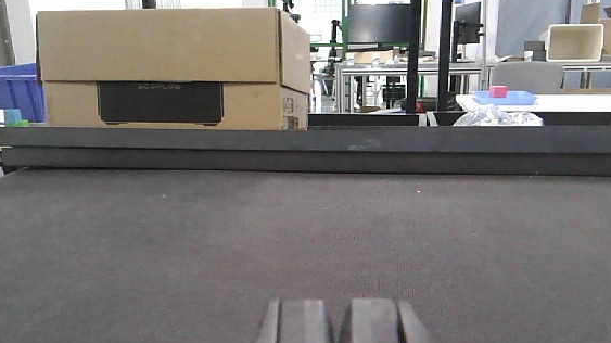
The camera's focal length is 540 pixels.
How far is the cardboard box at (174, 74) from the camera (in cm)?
94.6
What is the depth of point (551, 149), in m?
0.90
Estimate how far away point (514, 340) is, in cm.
43.9
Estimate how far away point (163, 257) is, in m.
0.61
